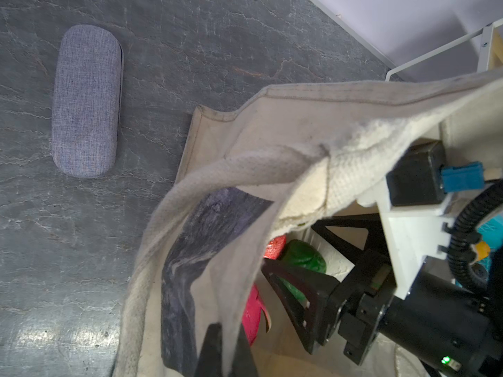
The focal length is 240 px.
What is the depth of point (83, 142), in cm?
24.8
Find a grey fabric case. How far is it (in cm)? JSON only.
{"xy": [87, 100], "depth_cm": 25.2}
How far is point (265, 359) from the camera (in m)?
0.298
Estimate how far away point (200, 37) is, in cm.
34.4
